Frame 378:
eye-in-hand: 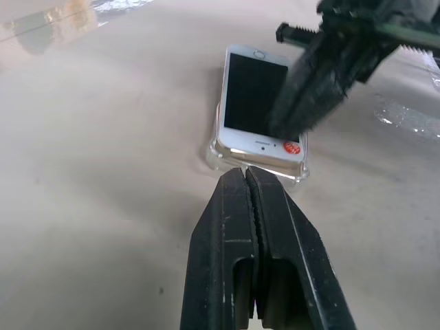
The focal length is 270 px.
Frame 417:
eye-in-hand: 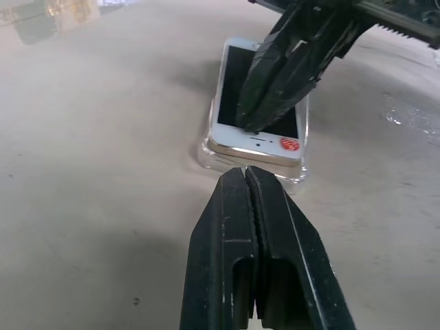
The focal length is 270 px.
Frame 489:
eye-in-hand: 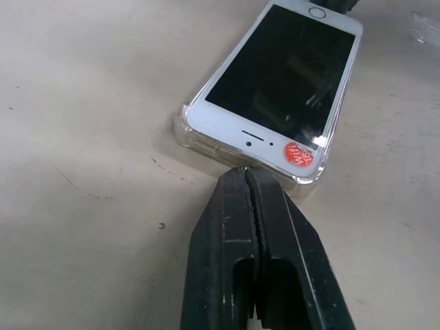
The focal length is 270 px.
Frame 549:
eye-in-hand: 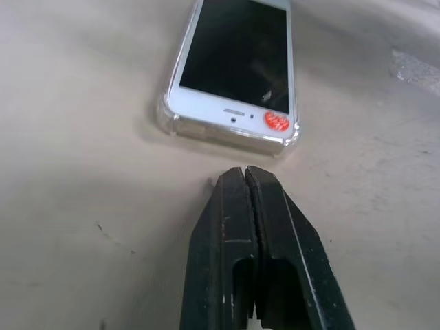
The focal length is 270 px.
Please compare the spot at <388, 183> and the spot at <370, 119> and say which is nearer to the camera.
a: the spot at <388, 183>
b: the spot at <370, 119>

a

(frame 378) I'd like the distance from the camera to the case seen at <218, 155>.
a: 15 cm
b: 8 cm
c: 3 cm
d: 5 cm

a

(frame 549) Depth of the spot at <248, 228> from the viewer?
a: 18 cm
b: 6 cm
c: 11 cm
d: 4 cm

b

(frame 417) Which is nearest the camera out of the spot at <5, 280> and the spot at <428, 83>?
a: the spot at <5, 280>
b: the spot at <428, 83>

a

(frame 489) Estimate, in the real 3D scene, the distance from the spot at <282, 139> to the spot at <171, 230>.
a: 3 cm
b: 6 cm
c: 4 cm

b

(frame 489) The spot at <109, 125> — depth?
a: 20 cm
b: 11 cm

b

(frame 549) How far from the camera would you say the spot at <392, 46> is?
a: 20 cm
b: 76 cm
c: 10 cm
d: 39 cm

a

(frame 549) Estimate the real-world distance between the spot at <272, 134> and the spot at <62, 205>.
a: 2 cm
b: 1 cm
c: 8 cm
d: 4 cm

c

